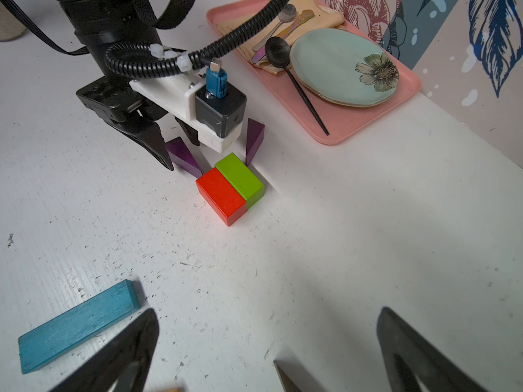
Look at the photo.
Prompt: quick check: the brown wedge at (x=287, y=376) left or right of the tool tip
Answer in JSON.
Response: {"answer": "right"}

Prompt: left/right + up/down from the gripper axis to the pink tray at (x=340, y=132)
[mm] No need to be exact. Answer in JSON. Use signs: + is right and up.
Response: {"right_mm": 110, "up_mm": 13}

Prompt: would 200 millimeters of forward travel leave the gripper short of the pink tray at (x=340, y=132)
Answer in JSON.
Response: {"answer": true}

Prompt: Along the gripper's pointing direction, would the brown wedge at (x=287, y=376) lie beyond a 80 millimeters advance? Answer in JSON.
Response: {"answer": false}

